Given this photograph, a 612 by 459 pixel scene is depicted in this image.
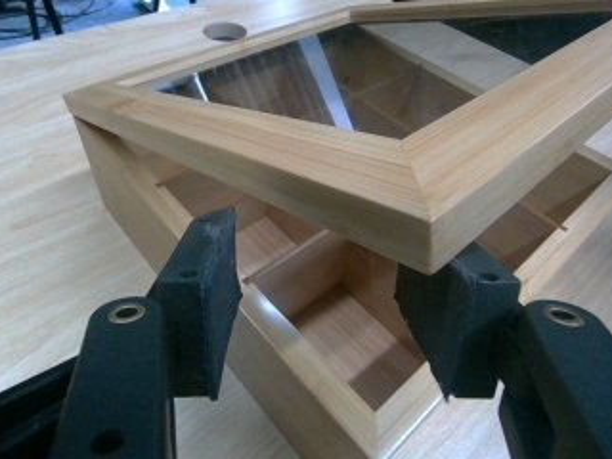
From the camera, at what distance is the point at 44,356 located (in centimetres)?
20.9

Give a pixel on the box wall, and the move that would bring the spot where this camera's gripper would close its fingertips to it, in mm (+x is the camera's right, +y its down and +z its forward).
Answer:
[125, 192], offset (-99, -27, 101)

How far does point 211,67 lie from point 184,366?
230 millimetres

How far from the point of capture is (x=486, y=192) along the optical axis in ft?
0.26

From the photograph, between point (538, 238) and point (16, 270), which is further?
point (16, 270)

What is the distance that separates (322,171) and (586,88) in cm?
7.1

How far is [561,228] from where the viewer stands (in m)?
0.21

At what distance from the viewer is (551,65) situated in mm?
130

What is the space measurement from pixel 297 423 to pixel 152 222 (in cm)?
11.4

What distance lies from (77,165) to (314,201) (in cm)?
28.0

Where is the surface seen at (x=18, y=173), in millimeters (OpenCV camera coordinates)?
(-212, -42, 291)

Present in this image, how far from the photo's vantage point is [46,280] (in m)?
0.24

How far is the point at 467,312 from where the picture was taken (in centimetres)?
7.5

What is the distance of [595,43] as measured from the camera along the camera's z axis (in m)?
0.15

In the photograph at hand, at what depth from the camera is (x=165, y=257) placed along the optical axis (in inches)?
8.23

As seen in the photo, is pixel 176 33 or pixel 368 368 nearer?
pixel 368 368

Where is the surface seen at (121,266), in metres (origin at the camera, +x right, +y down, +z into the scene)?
(-0.114, 0.023, 0.250)

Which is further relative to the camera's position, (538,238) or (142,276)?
(142,276)
